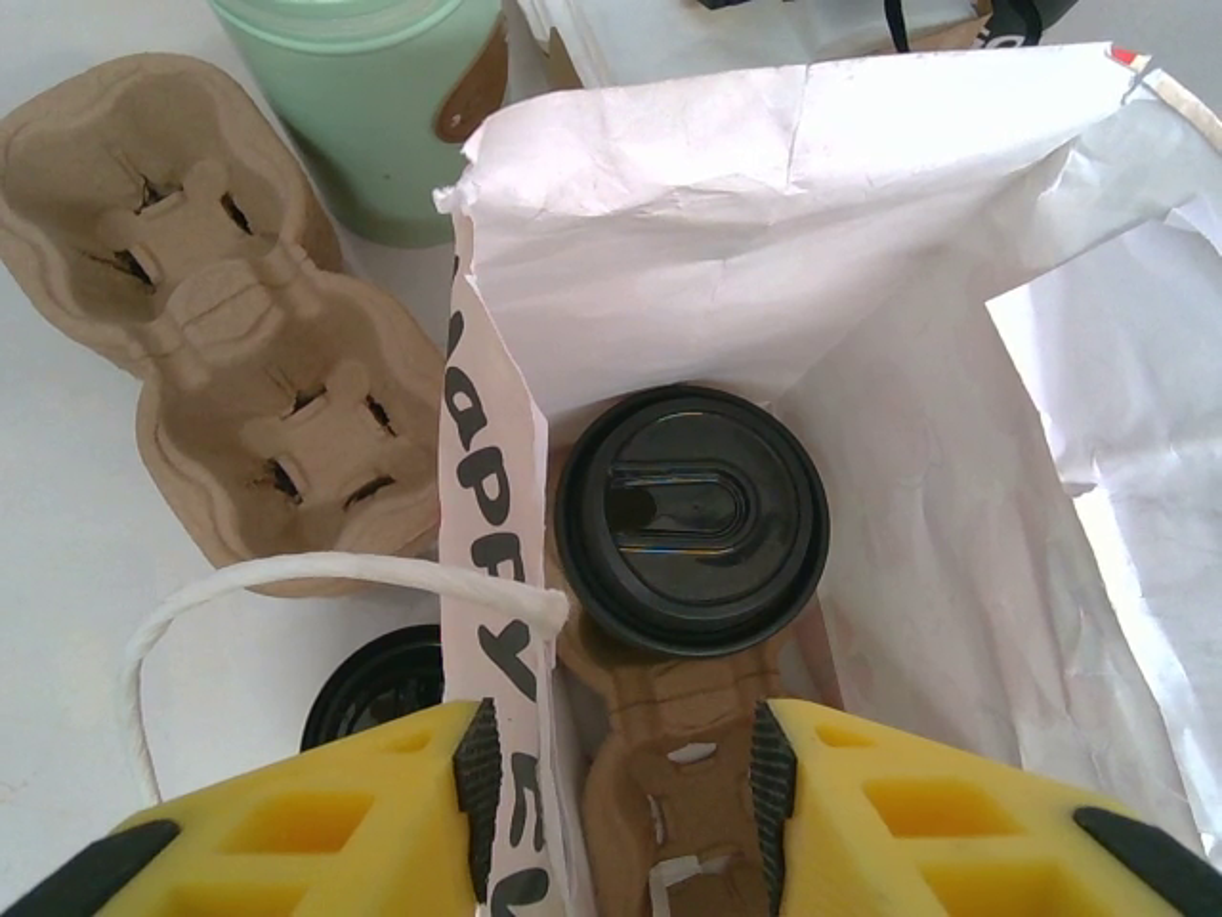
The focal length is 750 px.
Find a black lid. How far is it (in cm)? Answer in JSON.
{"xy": [692, 516], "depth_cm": 23.3}
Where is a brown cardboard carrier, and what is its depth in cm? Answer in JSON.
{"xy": [669, 765], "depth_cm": 31.2}
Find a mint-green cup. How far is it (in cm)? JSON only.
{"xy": [363, 96], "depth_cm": 27.0}
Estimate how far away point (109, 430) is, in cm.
35.0
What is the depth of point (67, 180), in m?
0.28
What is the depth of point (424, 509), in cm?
26.7
